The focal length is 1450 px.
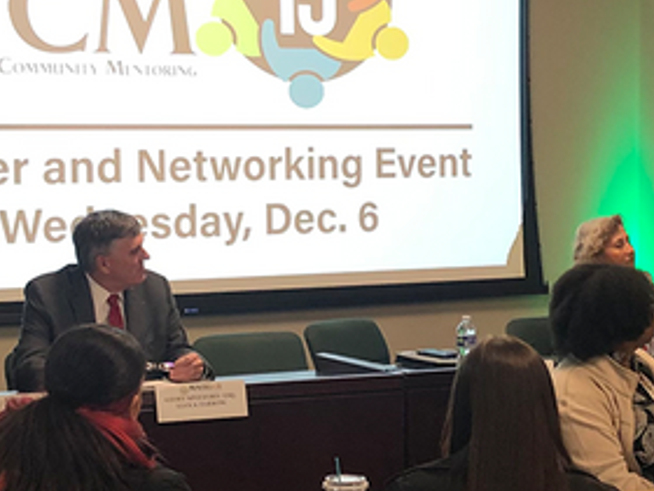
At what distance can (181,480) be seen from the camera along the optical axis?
2.49 m

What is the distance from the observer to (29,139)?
6582 mm

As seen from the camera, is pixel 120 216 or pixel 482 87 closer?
pixel 120 216

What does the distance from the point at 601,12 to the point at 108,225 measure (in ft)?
14.3

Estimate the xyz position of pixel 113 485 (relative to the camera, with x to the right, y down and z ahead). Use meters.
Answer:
(-0.35, 0.39, 2.41)

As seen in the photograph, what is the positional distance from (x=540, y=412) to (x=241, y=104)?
185 inches

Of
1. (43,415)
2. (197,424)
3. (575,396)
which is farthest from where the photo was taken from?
(197,424)

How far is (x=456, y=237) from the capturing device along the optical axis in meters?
7.57

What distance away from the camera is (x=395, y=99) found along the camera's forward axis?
739 cm

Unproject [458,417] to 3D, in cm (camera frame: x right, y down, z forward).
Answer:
(23, 30, 254)

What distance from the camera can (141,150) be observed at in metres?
6.78

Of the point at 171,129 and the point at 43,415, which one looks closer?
the point at 43,415

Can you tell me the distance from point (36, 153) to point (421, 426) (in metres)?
2.71

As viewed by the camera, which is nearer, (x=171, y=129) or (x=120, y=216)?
(x=120, y=216)

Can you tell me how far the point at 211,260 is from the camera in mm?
6971

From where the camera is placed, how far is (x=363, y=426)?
4.57 m

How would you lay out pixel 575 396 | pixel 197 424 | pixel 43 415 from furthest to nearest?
pixel 197 424 → pixel 575 396 → pixel 43 415

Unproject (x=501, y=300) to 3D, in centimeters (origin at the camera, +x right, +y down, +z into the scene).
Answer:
(94, 30, 783)

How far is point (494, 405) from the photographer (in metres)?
2.47

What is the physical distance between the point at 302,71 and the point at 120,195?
1.11 m

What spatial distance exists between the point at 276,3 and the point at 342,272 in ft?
4.47

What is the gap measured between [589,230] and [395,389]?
3.21 feet

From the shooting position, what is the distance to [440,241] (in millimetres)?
7520
